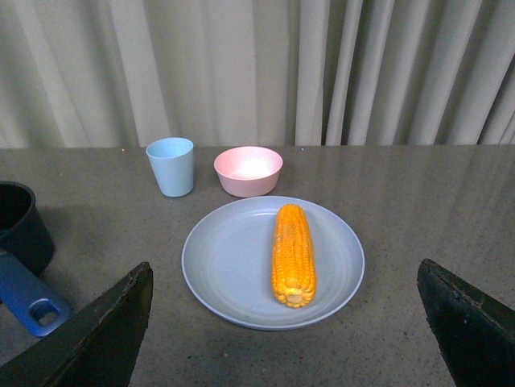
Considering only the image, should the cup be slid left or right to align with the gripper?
right
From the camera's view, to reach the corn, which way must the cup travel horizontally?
right
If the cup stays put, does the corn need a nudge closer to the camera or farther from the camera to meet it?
farther
